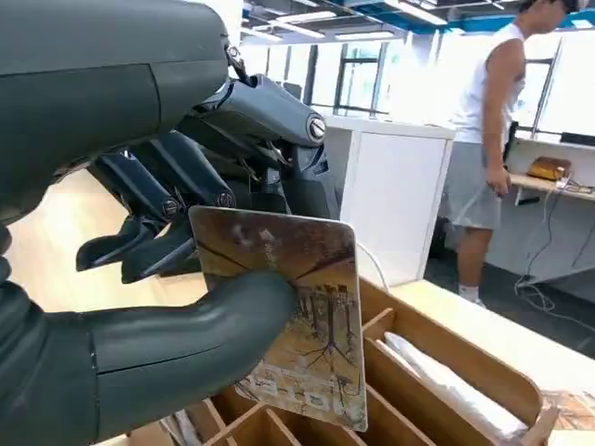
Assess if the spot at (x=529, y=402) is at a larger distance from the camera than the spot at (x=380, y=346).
no
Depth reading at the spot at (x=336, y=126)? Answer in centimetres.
49.3 centimetres
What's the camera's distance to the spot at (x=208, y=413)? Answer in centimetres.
22.0 centimetres
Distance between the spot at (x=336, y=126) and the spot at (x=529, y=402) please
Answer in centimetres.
37.1 centimetres
